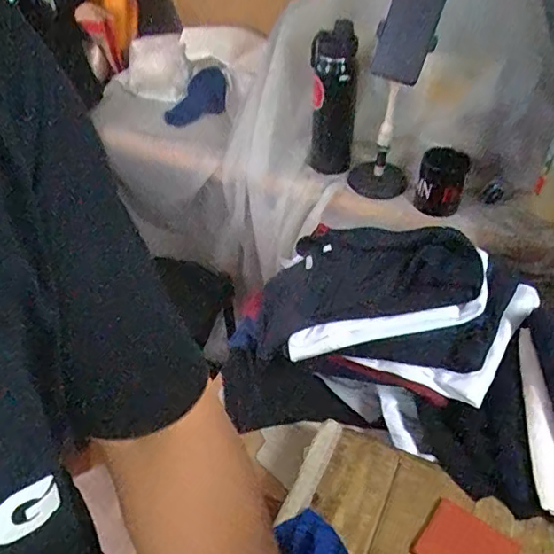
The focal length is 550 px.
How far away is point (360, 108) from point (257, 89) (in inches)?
9.39

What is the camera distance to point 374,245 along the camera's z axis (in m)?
0.784

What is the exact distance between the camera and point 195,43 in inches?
50.77

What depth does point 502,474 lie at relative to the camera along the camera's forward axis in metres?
0.647

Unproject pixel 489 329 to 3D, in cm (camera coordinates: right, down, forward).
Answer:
(24.3, 6.0, 62.3)

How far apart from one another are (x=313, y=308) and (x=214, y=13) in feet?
2.694

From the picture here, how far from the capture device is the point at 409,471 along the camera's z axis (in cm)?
65.4

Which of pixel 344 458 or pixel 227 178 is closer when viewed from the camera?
pixel 344 458

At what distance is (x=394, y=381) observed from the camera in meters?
0.696

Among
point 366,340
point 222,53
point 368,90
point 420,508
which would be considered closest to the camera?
point 420,508

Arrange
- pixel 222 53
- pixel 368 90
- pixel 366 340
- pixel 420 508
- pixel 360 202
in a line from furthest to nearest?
pixel 222 53
pixel 360 202
pixel 368 90
pixel 366 340
pixel 420 508

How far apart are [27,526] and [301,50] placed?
94.8 cm

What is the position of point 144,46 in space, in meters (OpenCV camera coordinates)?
(-0.336, -0.587, 1.390)

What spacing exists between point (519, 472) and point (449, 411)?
0.100 m

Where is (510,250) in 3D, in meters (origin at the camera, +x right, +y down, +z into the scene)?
(0.446, -0.051, 1.043)

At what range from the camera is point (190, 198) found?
1.271 m

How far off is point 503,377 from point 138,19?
139.0 cm

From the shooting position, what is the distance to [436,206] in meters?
1.042

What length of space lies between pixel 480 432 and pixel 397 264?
0.236 meters

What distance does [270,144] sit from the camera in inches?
43.29

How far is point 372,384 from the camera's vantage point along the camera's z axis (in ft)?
2.515

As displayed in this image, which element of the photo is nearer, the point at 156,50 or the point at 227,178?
the point at 227,178

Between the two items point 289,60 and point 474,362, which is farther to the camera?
point 289,60
